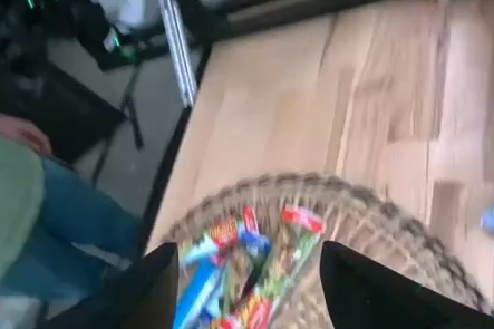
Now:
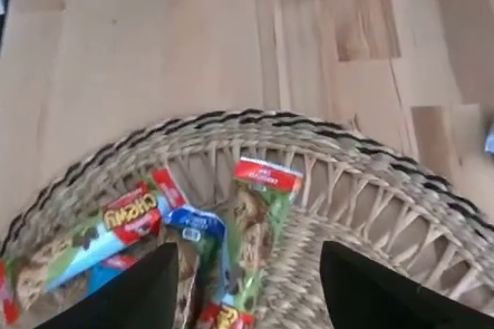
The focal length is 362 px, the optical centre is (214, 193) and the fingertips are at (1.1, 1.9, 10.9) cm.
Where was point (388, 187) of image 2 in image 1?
[393, 241]
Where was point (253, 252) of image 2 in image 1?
[278, 265]
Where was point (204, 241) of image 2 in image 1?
[258, 255]
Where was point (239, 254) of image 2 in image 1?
[270, 265]
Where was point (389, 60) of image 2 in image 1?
[427, 142]
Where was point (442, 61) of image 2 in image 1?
[475, 145]
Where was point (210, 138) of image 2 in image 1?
[282, 190]
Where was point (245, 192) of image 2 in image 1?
[285, 229]
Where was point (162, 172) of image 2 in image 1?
[249, 208]
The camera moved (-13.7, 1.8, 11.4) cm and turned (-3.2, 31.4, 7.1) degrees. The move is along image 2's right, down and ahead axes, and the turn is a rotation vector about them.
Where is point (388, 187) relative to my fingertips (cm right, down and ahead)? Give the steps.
Same point in image 1: (393, 241)
Lens distortion: small
Without the rotation = (393, 241) rotated by (3.2, -31.4, -7.1) degrees = (185, 208)
Shift in x = 185 - 388 = -203 px
Pixels from centre = 185 - 214 = -29 px
Depth = (focal length × move right - pixels from centre × move ahead) / shift = (362 × (-13.7) - (-29) × 11.4) / (-203) = (-4959.4 - (-330.6)) / (-203) = -4628.8 / (-203) = 22.8 cm
Right of the camera = (x - centre x) × depth / focal length = (388 - 214) × 22.8 / 362 = 11.0 cm
Down from the camera = (y - centre y) × depth / focal length = (187 - 193) × 22.8 / 362 = -0.4 cm
From the fingertips = (right, down, depth) - fingertips = (11.0, -0.4, 22.8) - (1.1, 1.9, 10.9) = (9.9, -2.3, 11.9) cm
Between the fingers? no
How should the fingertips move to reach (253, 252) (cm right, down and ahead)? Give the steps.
Same point in image 1: (278, 265)
Lens distortion: small
Without the rotation = (278, 265) rotated by (3.2, -31.4, -7.1) degrees = (81, 251)
Shift in x = 81 - 253 = -172 px
Pixels from centre = 81 - 214 = -133 px
Depth = (focal length × move right - pixels from centre × move ahead) / shift = (362 × (-13.7) - (-133) × 11.4) / (-172) = (-4959.4 - (-1516.2)) / (-172) = -3443.2 / (-172) = 20.0 cm
Right of the camera = (x - centre x) × depth / focal length = (253 - 214) × 20.0 / 362 = 2.2 cm
Down from the camera = (y - centre y) × depth / focal length = (252 - 193) × 20.0 / 362 = 3.3 cm
From the fingertips = (right, down, depth) - fingertips = (2.2, 3.3, 20.0) - (1.1, 1.9, 10.9) = (1.1, 1.4, 9.1) cm
Between the fingers? no
